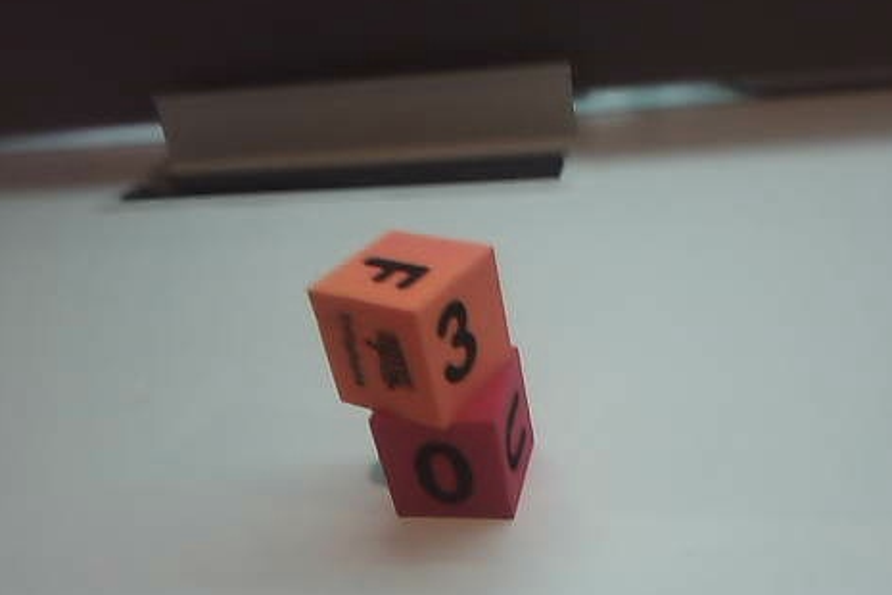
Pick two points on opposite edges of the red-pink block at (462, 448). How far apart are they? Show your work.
Real span ~ 6.4 cm
Opposite edges: (386, 472), (531, 427)
Apparent span = sqrt((531 - 386)**2 + (472 - 427)**2) = 152 px
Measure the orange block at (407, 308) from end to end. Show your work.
Real span ~ 7.7 cm
Opposite edges: (394, 234), (429, 424)
Apparent span = sqrt((429 - 394)**2 + (424 - 234)**2) = 193 px
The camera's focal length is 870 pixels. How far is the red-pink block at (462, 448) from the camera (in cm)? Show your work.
Depth = focal length * real span / apparent span = 870 * 6.4 / 152 = 36.6 cm
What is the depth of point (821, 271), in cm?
47.8
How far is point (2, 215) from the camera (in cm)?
72.9
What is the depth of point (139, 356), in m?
0.503
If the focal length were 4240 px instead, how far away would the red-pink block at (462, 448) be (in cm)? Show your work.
Depth = focal length * real span / apparent span = 4240 * 6.4 / 152 = 178.5 cm
